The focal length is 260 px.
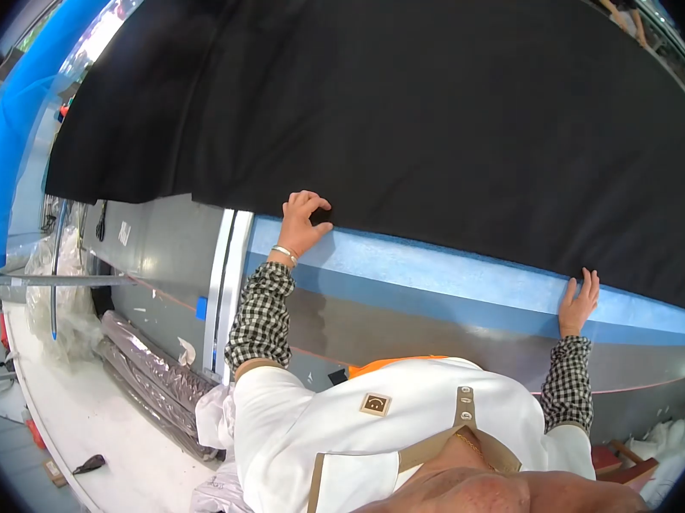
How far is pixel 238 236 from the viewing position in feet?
1.93

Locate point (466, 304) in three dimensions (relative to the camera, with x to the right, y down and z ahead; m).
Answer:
(0.256, 0.099, 0.497)

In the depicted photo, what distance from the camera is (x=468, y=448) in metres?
0.17

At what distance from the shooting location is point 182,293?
0.63 m

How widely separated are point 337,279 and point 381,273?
0.09m

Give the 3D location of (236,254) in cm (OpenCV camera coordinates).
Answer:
(-25.1, -0.3, 58.9)

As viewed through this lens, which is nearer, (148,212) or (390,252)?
(390,252)

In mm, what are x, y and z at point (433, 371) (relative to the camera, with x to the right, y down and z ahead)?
(114, 145, 296)

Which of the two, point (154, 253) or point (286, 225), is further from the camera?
point (154, 253)

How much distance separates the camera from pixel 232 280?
587 millimetres

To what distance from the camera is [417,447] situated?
16.7 cm

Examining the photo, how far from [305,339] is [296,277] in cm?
14.1

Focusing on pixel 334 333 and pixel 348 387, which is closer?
pixel 348 387

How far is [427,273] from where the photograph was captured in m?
0.51

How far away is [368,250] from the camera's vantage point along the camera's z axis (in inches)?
21.40

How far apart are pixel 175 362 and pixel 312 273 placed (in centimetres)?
159.2

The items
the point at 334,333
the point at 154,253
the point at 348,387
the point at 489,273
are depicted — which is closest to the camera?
the point at 348,387

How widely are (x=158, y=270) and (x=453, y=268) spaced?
808mm

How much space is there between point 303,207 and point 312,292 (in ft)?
0.61

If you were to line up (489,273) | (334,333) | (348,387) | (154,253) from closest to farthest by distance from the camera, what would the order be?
(348,387), (489,273), (334,333), (154,253)

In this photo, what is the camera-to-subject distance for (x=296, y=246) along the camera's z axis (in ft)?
1.61

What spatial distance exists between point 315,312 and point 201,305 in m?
0.31

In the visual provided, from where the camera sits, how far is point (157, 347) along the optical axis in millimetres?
1632
